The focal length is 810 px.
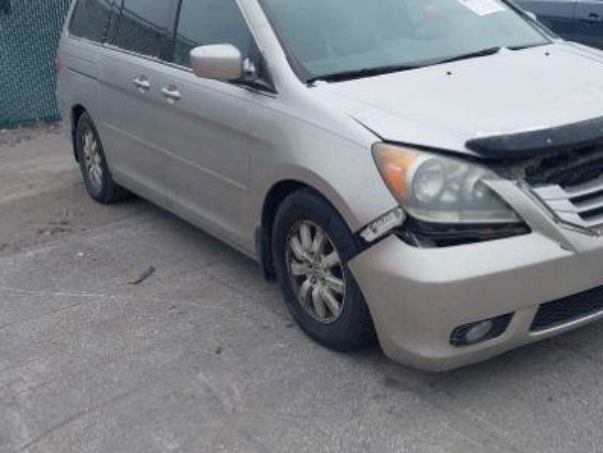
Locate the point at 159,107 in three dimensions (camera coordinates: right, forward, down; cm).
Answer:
(-83, 473, -69)

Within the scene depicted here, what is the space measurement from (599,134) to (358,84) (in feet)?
3.53

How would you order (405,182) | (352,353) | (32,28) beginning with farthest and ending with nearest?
(32,28)
(352,353)
(405,182)

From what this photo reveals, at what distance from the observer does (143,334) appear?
405 cm

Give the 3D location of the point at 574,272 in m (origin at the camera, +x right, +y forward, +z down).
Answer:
(1.03, 3.03, 0.17)

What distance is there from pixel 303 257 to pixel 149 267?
158cm

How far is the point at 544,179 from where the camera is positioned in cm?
307

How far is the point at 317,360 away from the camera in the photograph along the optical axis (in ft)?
11.9

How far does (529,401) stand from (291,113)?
1566mm

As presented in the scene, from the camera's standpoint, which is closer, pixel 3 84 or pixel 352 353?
pixel 352 353

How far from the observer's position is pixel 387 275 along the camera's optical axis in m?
3.05

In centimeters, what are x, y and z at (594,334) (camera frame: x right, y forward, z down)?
(132, 361, 49)

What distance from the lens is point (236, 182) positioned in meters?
4.07

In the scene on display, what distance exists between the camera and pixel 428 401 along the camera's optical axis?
3.24m

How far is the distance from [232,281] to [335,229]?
1.43 meters

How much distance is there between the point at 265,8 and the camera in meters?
3.98

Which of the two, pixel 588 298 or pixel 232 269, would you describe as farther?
pixel 232 269

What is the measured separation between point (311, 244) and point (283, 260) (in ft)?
0.95

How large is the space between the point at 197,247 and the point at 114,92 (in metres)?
1.16

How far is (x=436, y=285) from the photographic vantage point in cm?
291

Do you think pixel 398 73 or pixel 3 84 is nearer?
pixel 398 73

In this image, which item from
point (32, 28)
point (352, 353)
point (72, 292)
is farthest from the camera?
point (32, 28)

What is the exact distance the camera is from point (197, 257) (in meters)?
5.02
